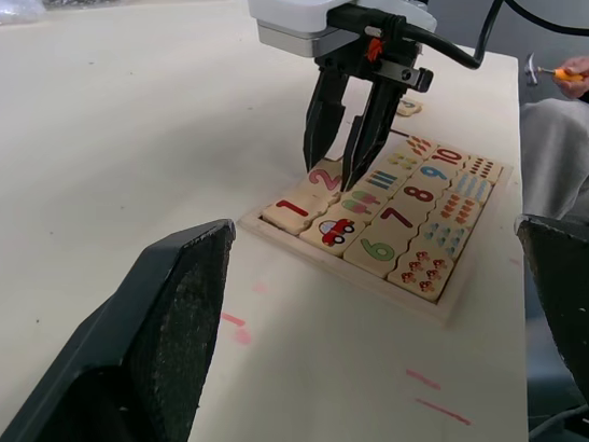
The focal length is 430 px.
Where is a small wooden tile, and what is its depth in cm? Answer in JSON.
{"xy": [467, 184], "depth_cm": 32.4}
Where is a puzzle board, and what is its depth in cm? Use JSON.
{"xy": [403, 235], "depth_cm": 26.2}
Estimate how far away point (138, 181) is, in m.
0.277
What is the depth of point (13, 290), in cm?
19.3
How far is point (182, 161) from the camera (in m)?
0.304
